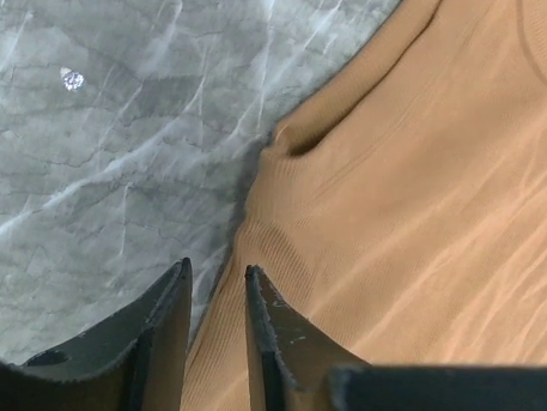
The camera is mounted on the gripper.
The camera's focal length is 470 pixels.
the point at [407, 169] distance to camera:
0.222 metres
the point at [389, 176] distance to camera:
0.217 metres
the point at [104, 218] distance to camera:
0.161 metres
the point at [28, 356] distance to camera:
0.166 metres
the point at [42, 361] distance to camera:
0.068 metres
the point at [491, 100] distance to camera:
0.233 metres
